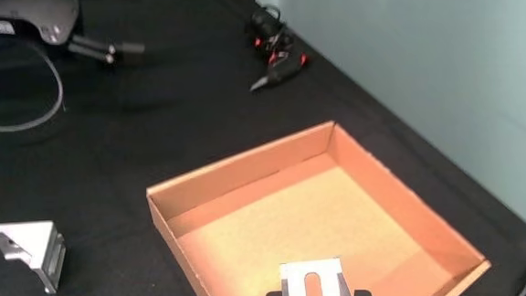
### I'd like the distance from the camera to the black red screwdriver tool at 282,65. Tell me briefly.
Roughly 18.9 in.

